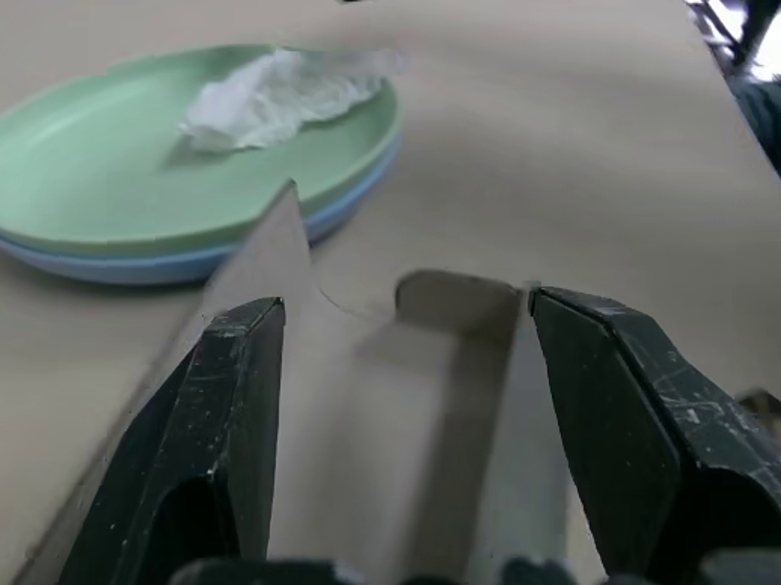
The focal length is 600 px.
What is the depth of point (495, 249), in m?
0.233
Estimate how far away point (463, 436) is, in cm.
17.1
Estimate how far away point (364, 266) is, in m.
0.225
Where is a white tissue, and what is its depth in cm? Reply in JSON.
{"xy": [285, 89], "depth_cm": 30.9}
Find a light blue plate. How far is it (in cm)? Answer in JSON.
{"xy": [192, 266], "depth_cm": 21.0}
